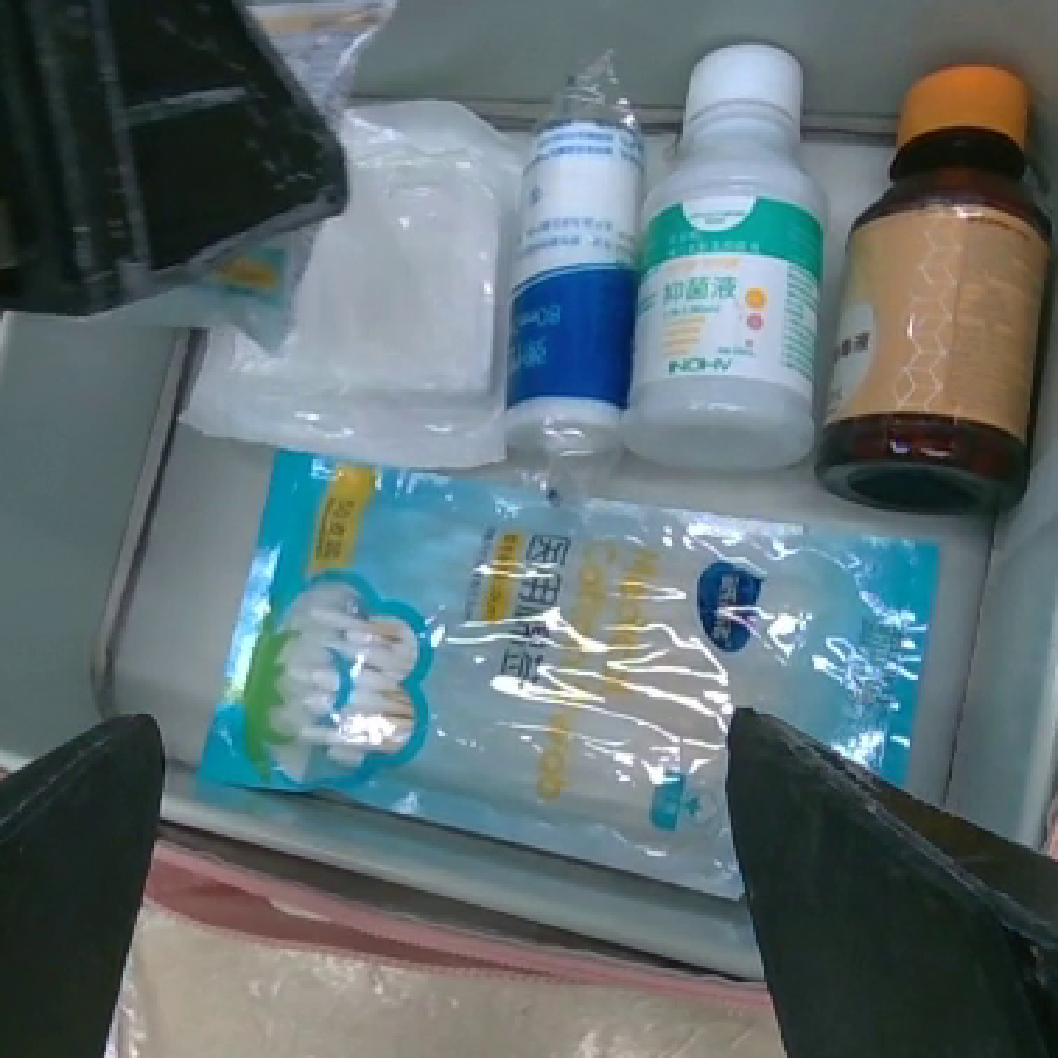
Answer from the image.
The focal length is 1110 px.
| lens-to-white bottle at (734, 225) distance | 9.9 inches |
| lens-to-brown bottle at (933, 379) distance | 9.2 inches |
| length (the white bottle at (734, 225)) | 4.1 inches |
| the white bottle at (734, 225) width, estimated | 1.6 inches |
| the brown bottle at (933, 379) measured length | 4.1 inches |
| the brown bottle at (933, 379) breadth | 1.6 inches |
| the brown bottle at (933, 379) / the white bottle at (734, 225) distance | 2.3 inches |
